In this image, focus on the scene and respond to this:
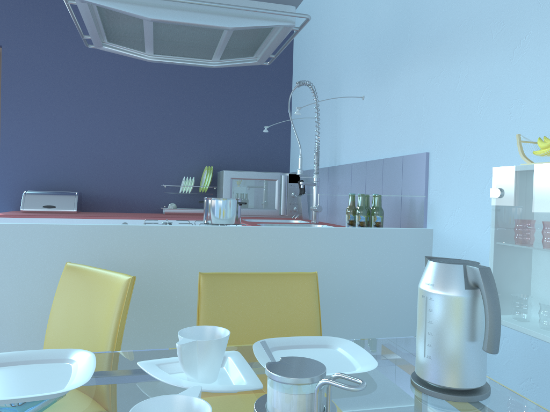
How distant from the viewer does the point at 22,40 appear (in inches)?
140

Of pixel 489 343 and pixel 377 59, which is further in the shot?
pixel 377 59

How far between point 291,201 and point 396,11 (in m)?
1.73

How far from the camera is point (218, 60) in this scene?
90.6 inches

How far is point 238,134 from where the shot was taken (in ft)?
13.1

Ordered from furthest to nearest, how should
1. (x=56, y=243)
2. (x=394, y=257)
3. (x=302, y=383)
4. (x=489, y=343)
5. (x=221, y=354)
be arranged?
(x=394, y=257) > (x=56, y=243) > (x=221, y=354) > (x=489, y=343) > (x=302, y=383)

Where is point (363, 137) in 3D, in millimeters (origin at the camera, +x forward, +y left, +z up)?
(2650, -495, 384)

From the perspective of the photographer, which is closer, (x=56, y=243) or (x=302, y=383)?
(x=302, y=383)

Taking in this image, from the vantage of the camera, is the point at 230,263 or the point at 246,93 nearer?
the point at 230,263

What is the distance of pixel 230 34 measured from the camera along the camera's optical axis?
6.28 feet

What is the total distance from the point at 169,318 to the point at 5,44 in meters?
2.92

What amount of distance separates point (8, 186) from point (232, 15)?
2635 millimetres

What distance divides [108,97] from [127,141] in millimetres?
366

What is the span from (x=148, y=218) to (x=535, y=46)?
2.50m

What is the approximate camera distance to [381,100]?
2458mm

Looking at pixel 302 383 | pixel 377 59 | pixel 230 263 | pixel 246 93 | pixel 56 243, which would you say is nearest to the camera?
pixel 302 383

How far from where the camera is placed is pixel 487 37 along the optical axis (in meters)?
1.67

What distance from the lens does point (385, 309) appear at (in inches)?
75.9

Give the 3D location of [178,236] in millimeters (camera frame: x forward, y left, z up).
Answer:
(1718, 350, -111)

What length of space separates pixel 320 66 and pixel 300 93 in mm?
489

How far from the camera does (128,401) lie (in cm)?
75

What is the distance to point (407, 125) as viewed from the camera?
2194 millimetres

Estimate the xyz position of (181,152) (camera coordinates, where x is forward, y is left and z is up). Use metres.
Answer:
(3.87, 0.76, 0.44)
